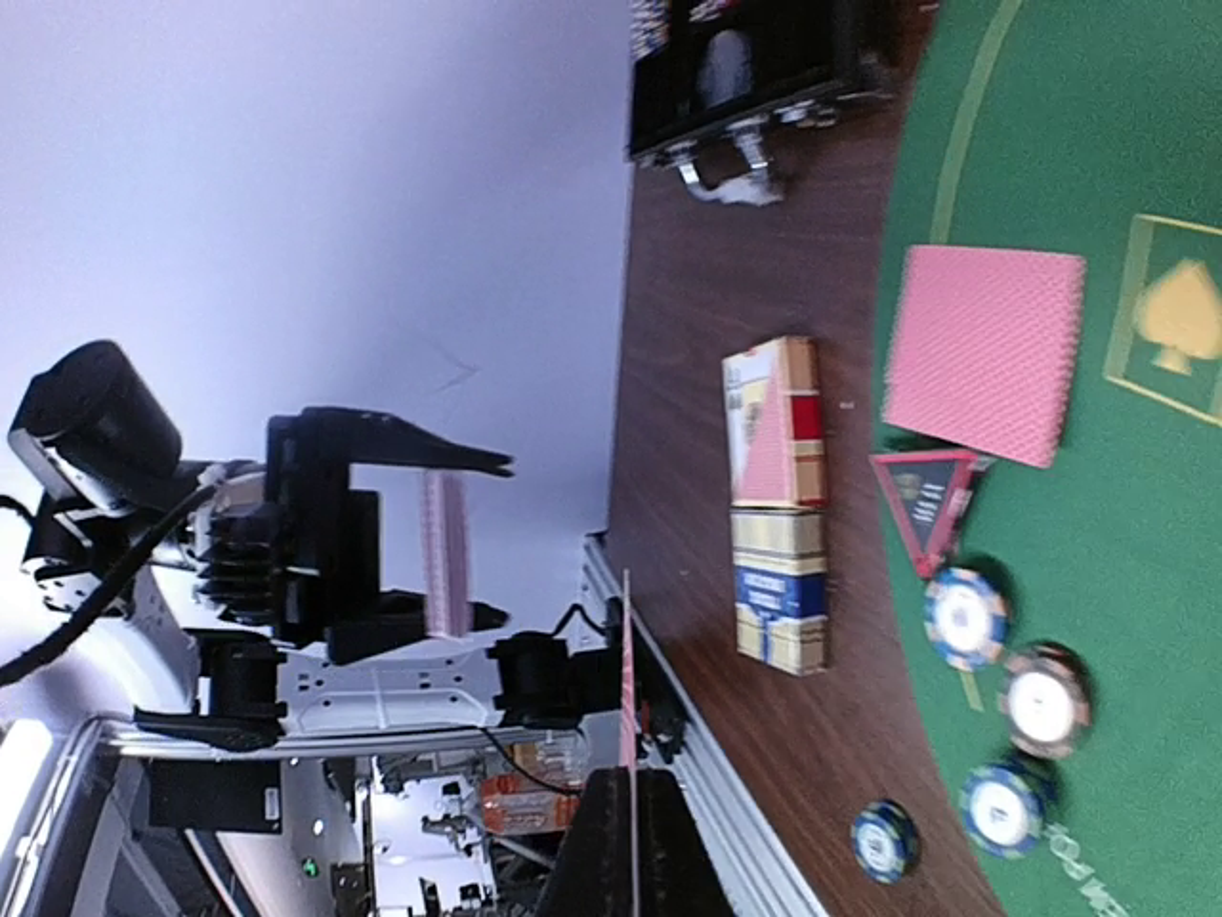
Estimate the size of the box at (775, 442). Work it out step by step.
Physical size ≈ 9.0 cm
Opposite edges: (768, 342), (780, 507)
Apparent size = sqrt((780 - 768)^2 + (507 - 342)^2) = 165 px
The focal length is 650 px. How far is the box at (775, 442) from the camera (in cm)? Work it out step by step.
Depth = focal length * physical size / apparent size = 650 * 9.0 / 165 = 35.5 cm
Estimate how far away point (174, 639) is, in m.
0.374
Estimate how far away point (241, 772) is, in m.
0.814
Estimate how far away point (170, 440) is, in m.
0.242
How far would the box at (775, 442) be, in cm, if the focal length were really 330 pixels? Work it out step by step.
Depth = focal length * physical size / apparent size = 330 * 9.0 / 165 = 18.0 cm
